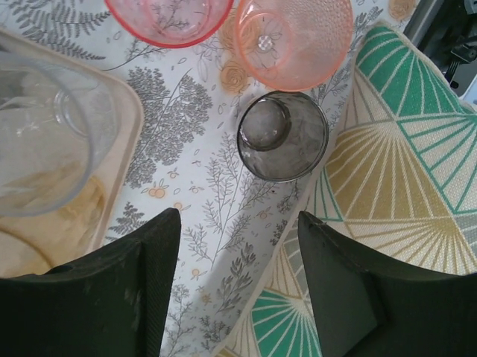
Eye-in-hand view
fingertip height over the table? about 162 mm
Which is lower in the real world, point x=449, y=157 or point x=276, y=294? point x=276, y=294
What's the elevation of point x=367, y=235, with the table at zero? about 121 mm
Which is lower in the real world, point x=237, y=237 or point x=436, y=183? point x=237, y=237
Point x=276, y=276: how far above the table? about 77 mm
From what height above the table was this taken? about 296 mm
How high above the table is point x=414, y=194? about 126 mm
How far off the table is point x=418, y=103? about 107 mm
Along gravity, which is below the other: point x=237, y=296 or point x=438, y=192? point x=237, y=296
